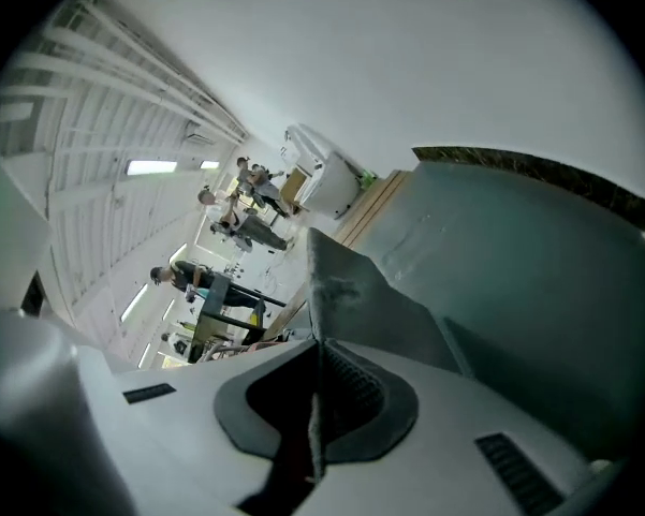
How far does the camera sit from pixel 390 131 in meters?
0.677

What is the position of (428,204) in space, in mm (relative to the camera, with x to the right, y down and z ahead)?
(419, -213, 562)

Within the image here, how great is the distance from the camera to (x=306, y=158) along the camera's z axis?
1.813m

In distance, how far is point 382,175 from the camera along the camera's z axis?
1266 mm

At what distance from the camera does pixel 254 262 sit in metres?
3.855

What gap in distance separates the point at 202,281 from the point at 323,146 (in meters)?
2.281

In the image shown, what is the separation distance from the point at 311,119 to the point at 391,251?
127.2 cm

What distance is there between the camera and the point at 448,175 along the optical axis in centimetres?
52.7

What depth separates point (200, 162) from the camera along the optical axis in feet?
10.332

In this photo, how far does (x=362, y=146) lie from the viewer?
1042 mm

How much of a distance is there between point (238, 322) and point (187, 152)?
370.2 centimetres

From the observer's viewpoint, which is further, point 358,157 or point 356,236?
point 358,157

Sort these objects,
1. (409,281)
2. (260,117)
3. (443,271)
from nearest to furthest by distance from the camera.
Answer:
(443,271) < (409,281) < (260,117)

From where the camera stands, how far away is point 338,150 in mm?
1426

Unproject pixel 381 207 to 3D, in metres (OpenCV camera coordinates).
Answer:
(0.370, -0.317, 0.967)

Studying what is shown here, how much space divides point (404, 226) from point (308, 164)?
5.729ft

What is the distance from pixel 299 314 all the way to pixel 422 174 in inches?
39.71

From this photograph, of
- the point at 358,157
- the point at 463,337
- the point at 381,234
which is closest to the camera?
the point at 463,337

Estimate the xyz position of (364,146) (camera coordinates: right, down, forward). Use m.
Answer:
(0.300, -0.801, 1.021)

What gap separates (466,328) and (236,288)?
1726 millimetres

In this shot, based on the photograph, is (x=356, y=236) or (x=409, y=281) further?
(x=356, y=236)

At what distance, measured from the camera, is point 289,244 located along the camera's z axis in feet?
9.948

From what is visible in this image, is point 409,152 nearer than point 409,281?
No
